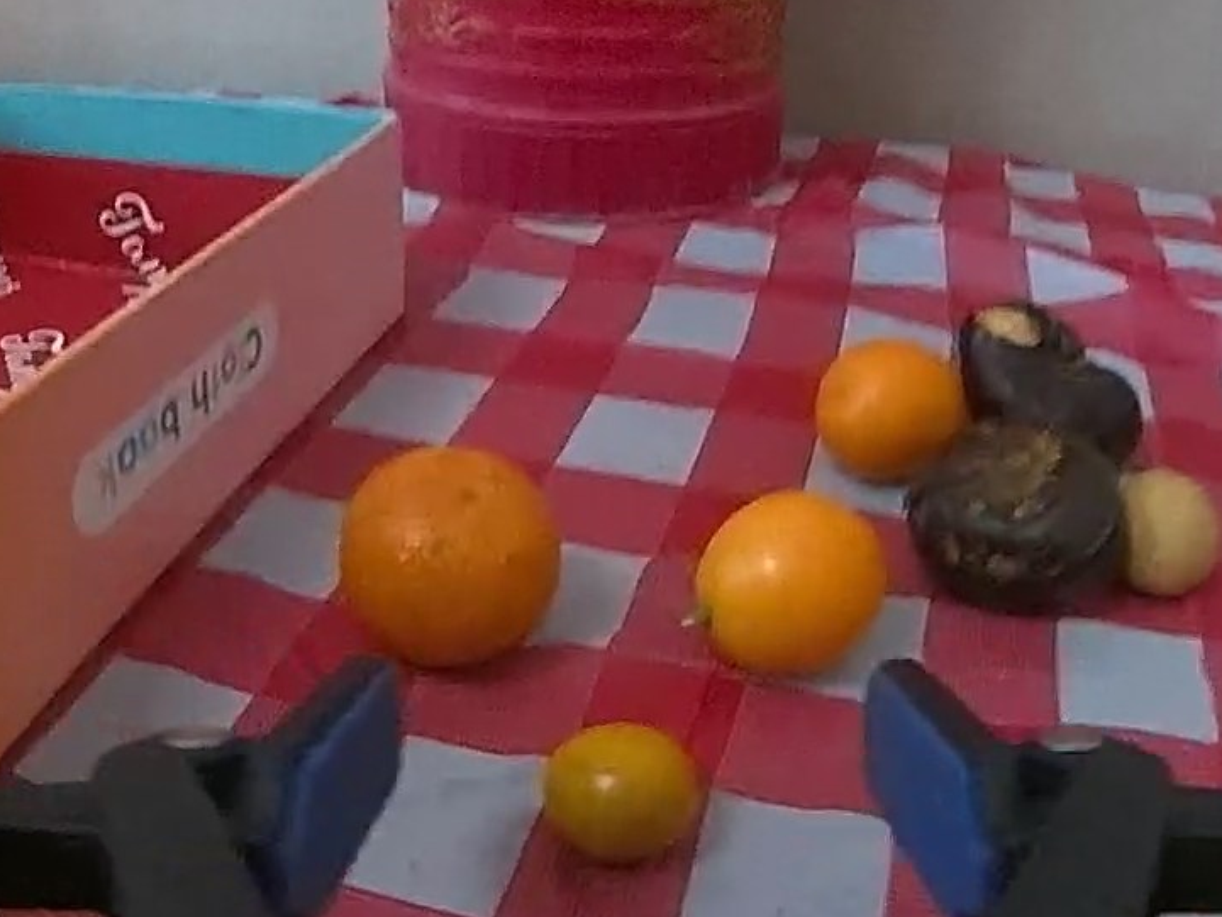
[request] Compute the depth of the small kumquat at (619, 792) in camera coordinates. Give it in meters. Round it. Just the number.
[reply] 0.17
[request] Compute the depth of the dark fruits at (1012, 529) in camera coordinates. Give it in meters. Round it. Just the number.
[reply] 0.22
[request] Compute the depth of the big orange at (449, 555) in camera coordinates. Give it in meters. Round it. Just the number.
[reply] 0.20
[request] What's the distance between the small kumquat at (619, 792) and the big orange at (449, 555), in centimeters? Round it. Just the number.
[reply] 5
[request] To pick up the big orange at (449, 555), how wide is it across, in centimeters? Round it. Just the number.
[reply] 4
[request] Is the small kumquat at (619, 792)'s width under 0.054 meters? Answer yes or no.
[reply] yes
